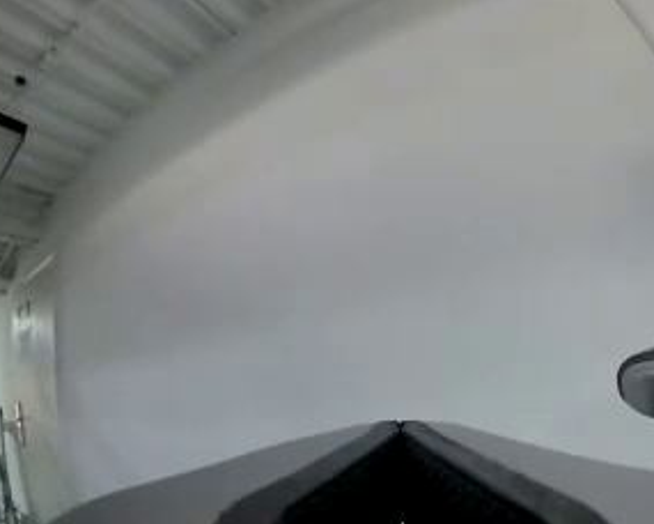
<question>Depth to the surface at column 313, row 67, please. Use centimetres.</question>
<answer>about 108.1 cm</answer>
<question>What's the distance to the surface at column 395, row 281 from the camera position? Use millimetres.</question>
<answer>about 822 mm</answer>
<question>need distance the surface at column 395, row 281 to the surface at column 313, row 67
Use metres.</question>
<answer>about 0.776 m</answer>
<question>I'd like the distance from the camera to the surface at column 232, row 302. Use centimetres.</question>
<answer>about 111.6 cm</answer>
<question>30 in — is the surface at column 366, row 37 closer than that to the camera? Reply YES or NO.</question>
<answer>NO</answer>
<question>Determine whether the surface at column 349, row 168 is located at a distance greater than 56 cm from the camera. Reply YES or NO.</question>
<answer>YES</answer>
